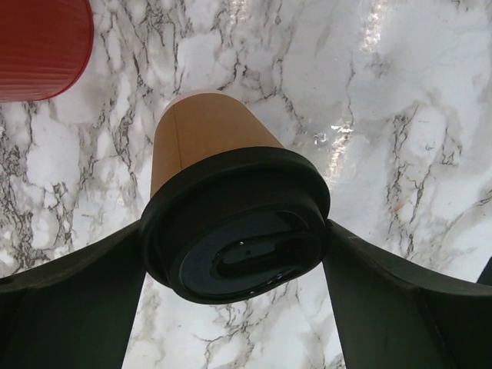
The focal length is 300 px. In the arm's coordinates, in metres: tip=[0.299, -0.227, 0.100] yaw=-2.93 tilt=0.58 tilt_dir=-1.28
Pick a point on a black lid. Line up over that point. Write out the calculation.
Black lid: at (233, 228)
Going straight down, the gripper lands at: (235, 226)
Error right in the picture ≈ 0.003 m
Error up in the picture ≈ 0.016 m
Picture right, in the arm's axes = (cos(yaw), sin(yaw)) = (cos(-2.93), sin(-2.93)) = (-0.978, -0.210)
Picture up, in the arm's axes = (-sin(yaw), cos(yaw)) = (0.210, -0.978)
Move = error right · picture right + error up · picture up = 0.003 · (-0.978, -0.210) + 0.016 · (0.210, -0.978) = (0.000, -0.016) m
Goal = tip + move = (0.299, -0.227) + (0.000, -0.016) = (0.299, -0.243) m
Length of the move = √(0.000² + (-0.016)²) = 0.016 m
Already lined up (within 0.02 m)? 0.016 < 0.02, so yes
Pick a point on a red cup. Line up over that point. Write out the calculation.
Red cup: at (47, 36)
Going straight down, the gripper lands at: (235, 226)
Error right in the picture ≈ -0.104 m
Error up in the picture ≈ 0.094 m
Picture right, in the arm's axes = (cos(yaw), sin(yaw)) = (cos(-2.93), sin(-2.93)) = (-0.978, -0.210)
Picture up, in the arm's axes = (-sin(yaw), cos(yaw)) = (0.210, -0.978)
Move = error right · picture right + error up · picture up = -0.104 · (-0.978, -0.210) + 0.094 · (0.210, -0.978) = (0.121, -0.070) m
Goal = tip + move = (0.299, -0.227) + (0.121, -0.070) = (0.420, -0.297) m
Length of the move = √(0.121² + (-0.070)²) = 0.140 m
Already lined up (within 0.02 m)? 0.140 ≥ 0.02, so no
